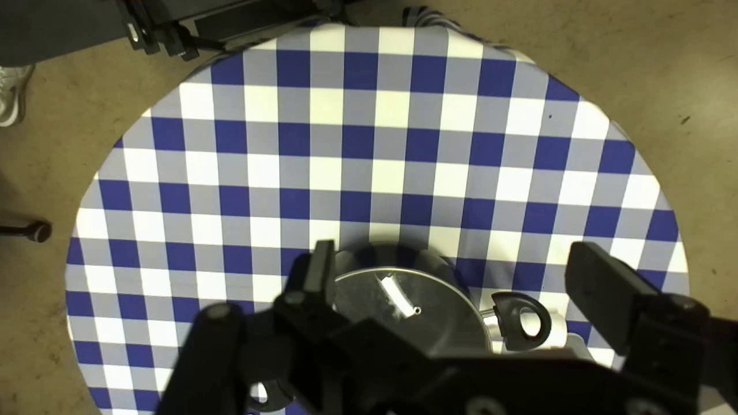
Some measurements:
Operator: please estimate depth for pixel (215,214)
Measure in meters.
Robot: 0.576 m.
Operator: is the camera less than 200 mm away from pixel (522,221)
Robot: No.
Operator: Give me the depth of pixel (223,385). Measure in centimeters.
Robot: 8.5 cm.
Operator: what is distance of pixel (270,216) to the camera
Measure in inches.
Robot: 22.5 in.
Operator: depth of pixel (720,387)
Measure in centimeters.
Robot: 11.5 cm.
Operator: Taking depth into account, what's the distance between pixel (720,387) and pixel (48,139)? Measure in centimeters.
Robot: 165.7 cm.
